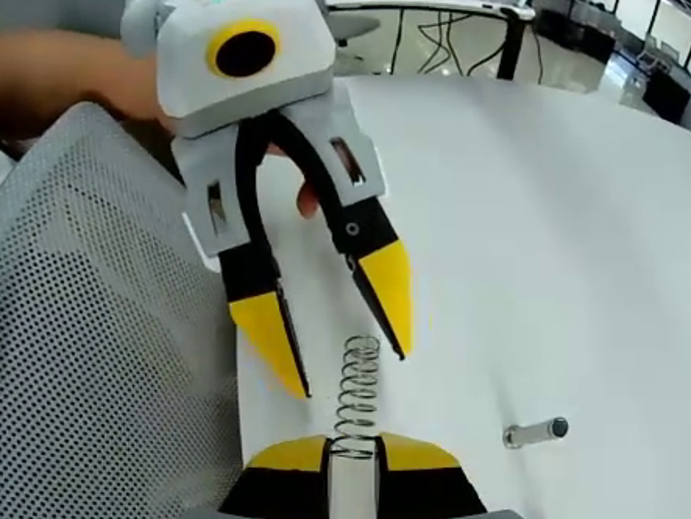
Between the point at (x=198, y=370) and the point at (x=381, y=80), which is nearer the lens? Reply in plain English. In this photo, of the point at (x=381, y=80) and the point at (x=198, y=370), the one closer to the camera is the point at (x=198, y=370).
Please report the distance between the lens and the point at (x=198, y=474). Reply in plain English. The image puts the point at (x=198, y=474) at a depth of 17 cm.
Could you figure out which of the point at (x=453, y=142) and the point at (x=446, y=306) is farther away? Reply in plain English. Of the point at (x=453, y=142) and the point at (x=446, y=306), the one with the larger depth is the point at (x=453, y=142).
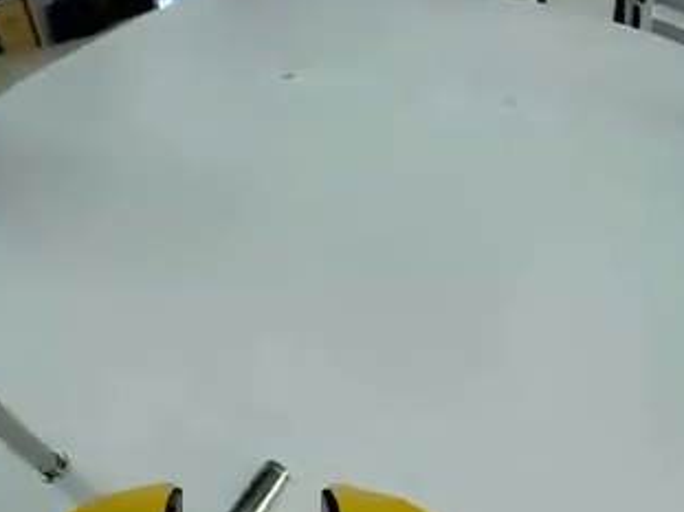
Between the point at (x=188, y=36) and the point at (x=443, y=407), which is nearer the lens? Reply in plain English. In this photo, of the point at (x=443, y=407) and the point at (x=188, y=36), the one closer to the camera is the point at (x=443, y=407).
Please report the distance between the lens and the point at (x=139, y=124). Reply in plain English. The image puts the point at (x=139, y=124) at a depth of 41 cm.
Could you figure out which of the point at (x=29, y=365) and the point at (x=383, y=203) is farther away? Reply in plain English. Of the point at (x=29, y=365) and the point at (x=383, y=203), the one with the larger depth is the point at (x=383, y=203).
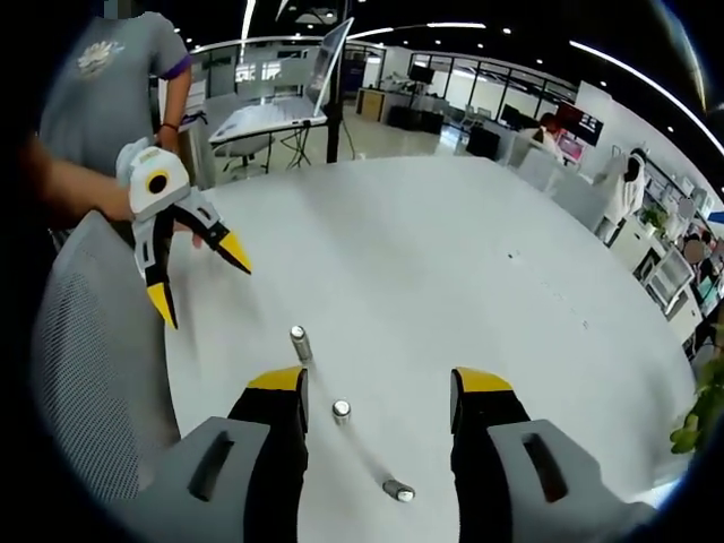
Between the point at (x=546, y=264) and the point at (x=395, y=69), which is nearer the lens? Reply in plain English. In this photo, of the point at (x=395, y=69) and the point at (x=546, y=264), the one closer to the camera is the point at (x=546, y=264).
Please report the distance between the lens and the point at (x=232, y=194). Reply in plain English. The image puts the point at (x=232, y=194) at a depth of 48 cm.
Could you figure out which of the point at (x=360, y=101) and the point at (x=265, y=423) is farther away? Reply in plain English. Of the point at (x=360, y=101) and the point at (x=265, y=423), the one with the larger depth is the point at (x=360, y=101).
